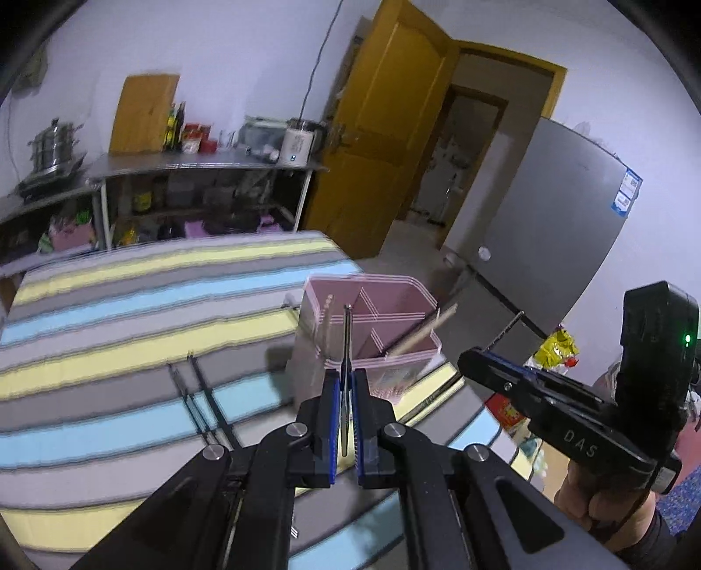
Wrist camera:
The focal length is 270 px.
viewer distance to the spot at pixel column 208, row 152: 1.08 m.
the spot at pixel column 214, row 215 camera range: 1.24 m.
camera-to-spot at pixel column 259, row 83 distance: 1.08 m.
estimated depth of the spot at pixel column 325, row 234: 1.75 m.
camera distance the spot at pixel column 503, row 186 minus the spot at pixel column 387, row 115: 0.92 m.
the spot at pixel column 187, row 192 distance from viewpoint: 1.17 m.
